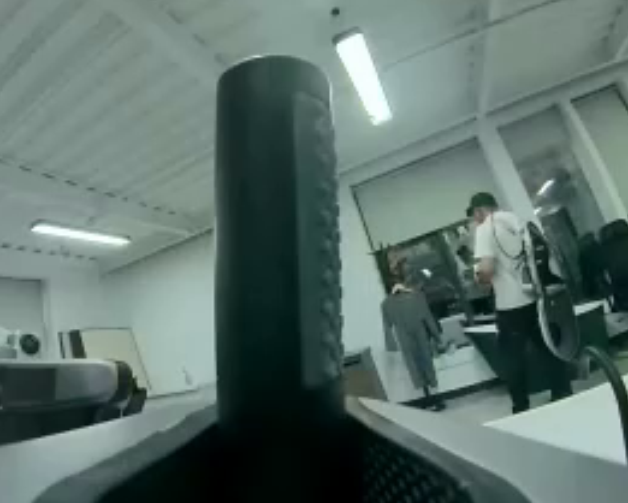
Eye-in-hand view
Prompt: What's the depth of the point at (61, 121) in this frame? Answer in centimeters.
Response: around 204.8 cm

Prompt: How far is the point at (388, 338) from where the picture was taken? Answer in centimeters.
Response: around 336.7 cm

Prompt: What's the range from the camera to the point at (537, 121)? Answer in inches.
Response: around 134.1 in

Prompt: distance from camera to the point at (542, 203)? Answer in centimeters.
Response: around 339.2 cm

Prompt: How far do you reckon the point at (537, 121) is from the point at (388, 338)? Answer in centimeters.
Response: around 276.1 cm

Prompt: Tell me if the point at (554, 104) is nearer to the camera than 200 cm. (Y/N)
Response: N

